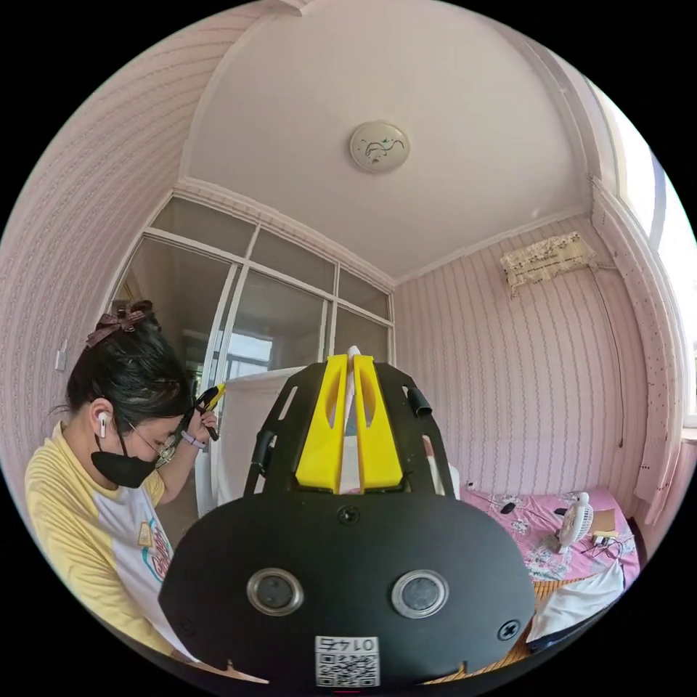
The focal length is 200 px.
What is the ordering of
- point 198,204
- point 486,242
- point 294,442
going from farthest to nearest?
point 486,242 → point 198,204 → point 294,442

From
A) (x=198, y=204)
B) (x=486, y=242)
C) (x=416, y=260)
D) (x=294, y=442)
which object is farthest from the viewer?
(x=416, y=260)

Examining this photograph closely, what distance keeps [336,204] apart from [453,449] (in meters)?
2.510

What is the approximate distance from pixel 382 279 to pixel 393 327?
0.639m

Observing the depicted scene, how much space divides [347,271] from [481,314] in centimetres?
150.9

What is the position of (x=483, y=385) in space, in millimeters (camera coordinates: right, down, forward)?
(1199, 257, 1594)

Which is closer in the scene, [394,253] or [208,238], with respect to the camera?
[208,238]

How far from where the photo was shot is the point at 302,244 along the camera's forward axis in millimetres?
1848

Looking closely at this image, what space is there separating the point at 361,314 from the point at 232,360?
1.399 m

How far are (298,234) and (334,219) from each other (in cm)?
39.2

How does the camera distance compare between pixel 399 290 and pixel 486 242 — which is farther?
pixel 399 290

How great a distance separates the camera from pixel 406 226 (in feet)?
5.683

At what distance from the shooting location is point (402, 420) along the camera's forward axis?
0.076 metres

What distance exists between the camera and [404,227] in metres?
1.755

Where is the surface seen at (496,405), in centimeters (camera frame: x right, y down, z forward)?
(127.1, 42.4, 147.3)

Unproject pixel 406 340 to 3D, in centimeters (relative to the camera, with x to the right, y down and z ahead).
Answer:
(65.4, -18.3, 233.1)

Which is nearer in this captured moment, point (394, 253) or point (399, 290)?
point (394, 253)

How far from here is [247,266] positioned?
145.8 cm

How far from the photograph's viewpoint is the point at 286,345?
5.552 ft

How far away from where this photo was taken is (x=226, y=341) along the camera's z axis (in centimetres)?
133.8

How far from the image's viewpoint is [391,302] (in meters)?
2.584

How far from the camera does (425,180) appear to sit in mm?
1218

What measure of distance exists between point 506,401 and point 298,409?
1.937 meters
